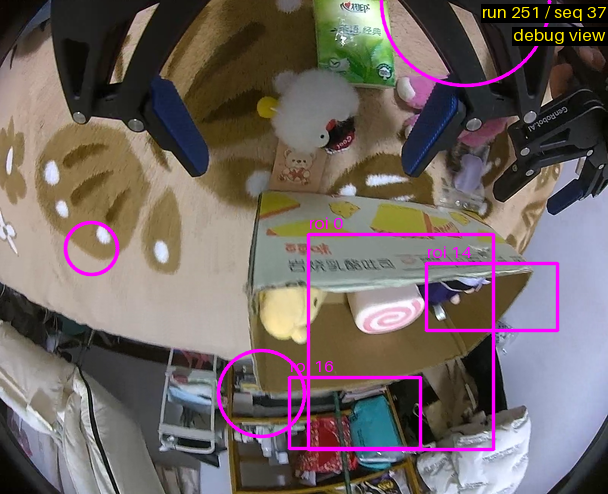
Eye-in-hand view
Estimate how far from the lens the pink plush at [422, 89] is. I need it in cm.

13.3

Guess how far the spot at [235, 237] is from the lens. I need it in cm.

21.3

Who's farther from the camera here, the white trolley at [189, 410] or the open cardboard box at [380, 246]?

white trolley

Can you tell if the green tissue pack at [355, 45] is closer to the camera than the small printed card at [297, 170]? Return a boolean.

True

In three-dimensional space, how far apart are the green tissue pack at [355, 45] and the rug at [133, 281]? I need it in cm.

31.9

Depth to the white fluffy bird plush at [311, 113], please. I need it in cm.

12.8

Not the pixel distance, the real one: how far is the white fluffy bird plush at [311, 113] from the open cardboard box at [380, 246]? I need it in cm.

9.0

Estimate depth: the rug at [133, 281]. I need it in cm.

22.6

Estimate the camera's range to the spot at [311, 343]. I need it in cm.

22.5

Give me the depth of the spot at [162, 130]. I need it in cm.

6.6

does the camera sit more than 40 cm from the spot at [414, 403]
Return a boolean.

True

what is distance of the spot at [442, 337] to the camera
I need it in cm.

23.6

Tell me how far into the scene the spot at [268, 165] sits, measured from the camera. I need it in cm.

17.9

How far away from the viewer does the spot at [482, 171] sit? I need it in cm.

20.1

